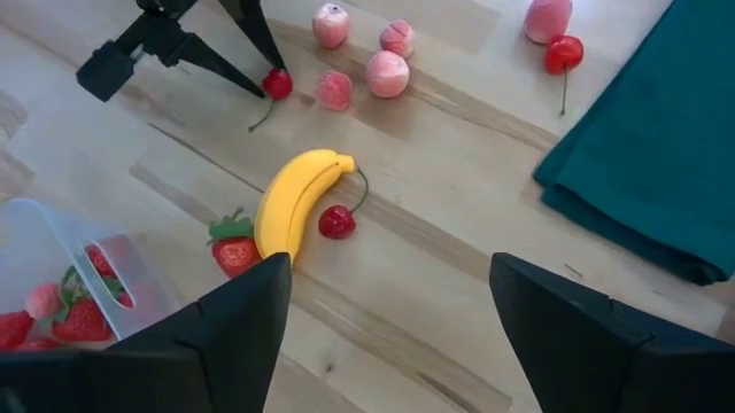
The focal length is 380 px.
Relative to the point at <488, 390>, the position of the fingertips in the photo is higher.
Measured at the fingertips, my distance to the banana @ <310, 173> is 6.4in.
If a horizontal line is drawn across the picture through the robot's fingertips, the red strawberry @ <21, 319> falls below it.
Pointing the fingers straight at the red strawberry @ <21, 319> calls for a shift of 10.6in left and 4.8in down.
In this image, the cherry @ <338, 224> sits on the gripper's left.
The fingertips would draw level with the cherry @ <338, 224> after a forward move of 5.6in.
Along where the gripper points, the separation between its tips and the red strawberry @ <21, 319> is 5.2in.
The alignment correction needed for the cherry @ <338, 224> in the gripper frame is 1.2in left and 1.9in down.
